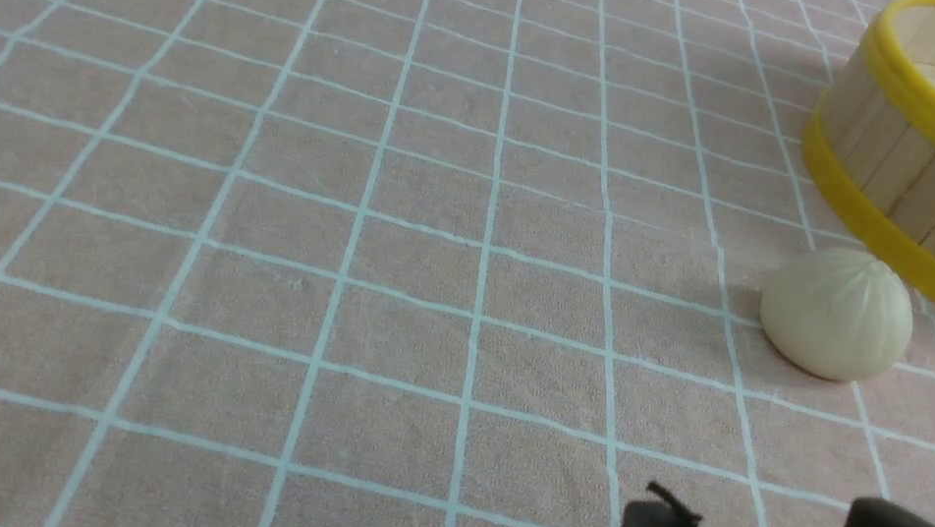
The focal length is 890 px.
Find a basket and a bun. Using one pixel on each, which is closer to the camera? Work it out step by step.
Basket: pixel (913, 177), depth ~ 38.0 cm
Bun: pixel (838, 315), depth ~ 31.1 cm
Compare the depths: 31.1 < 38.0
Answer: bun
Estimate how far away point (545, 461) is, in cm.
27.1
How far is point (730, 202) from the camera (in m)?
0.420
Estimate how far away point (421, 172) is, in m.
0.361
